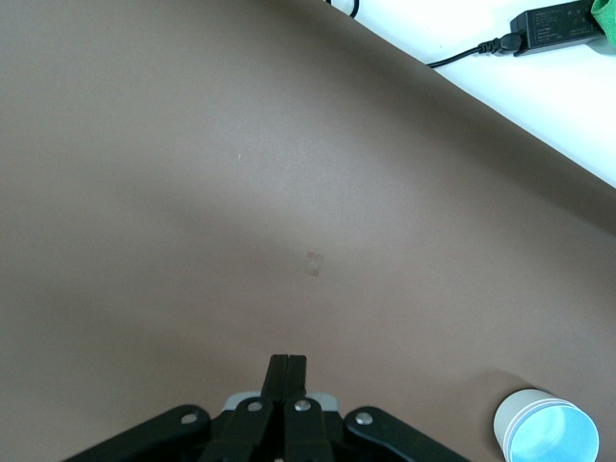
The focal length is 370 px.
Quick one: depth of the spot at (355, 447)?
0.105 metres

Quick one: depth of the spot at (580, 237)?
0.496 metres

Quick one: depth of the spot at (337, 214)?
0.469 metres

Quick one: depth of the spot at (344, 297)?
0.483 metres

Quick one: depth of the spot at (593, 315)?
0.512 metres

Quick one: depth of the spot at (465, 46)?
0.460 metres

